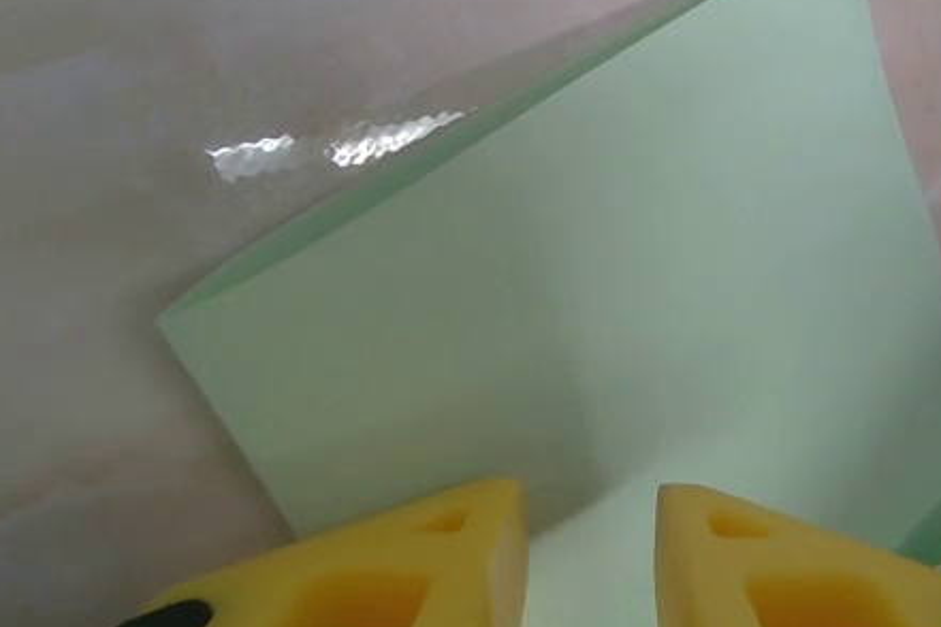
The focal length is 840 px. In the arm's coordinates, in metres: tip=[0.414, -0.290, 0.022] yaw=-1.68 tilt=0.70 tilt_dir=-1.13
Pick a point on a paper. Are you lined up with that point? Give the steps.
Paper: at (651, 271)
Spot straight below the gripper: (573, 508)
Offset right in the picture ≈ 0.010 m
Offset up in the picture ≈ 0.027 m
Picture right, in the arm's axes = (cos(yaw), sin(yaw)) = (cos(-1.68), sin(-1.68)) = (-0.109, -0.994)
Picture up, in the arm's axes = (-sin(yaw), cos(yaw)) = (0.994, -0.109)
Move = offset right × picture right + offset up × picture up = 0.010 × (-0.109, -0.994) + 0.027 × (0.994, -0.109) = (0.026, -0.013) m
New position = tip + move = (0.414, -0.290) + (0.026, -0.013) = (0.440, -0.303) m
Length of the move = √(0.026² + (-0.013)²) = 0.029 m
Lined up (within 0.02 m)? 0.029 ≥ 0.02, so no
